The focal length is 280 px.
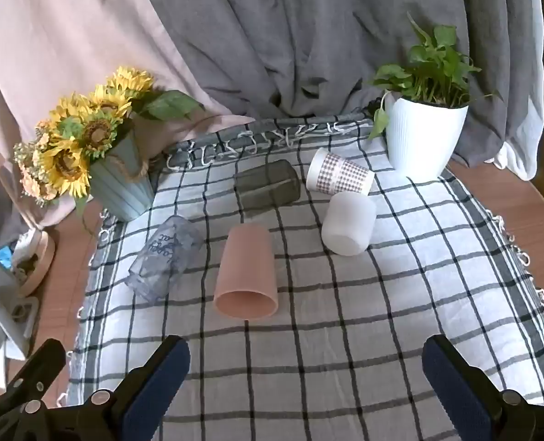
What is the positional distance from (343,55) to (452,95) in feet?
0.65

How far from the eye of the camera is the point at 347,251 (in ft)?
1.17

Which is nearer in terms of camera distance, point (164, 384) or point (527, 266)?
point (164, 384)

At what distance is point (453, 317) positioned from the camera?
0.28 meters

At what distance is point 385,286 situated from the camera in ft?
1.08

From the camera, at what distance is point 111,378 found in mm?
307

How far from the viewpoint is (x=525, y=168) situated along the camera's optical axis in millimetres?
412

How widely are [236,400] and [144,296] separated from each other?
0.674ft

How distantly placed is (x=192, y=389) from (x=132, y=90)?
45.0cm

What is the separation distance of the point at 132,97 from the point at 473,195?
591 mm

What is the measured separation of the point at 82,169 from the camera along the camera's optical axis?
0.33 meters

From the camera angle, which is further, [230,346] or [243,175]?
[243,175]

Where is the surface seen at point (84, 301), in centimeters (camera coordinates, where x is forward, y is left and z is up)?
(40.9, 34.1, -13.0)

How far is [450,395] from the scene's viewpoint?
0.07m

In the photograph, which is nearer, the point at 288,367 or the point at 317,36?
the point at 288,367

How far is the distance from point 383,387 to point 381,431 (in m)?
0.05

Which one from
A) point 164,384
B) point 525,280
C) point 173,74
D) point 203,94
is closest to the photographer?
point 164,384

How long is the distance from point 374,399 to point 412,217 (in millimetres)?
272

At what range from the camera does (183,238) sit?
383mm

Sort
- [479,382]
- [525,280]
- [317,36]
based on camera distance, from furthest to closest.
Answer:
[317,36]
[525,280]
[479,382]

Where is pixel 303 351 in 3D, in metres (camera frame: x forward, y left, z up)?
(0.296, -0.034, -0.148)

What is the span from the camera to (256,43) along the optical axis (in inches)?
17.21

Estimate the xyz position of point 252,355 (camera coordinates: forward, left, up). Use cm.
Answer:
(30.4, 2.6, -15.6)
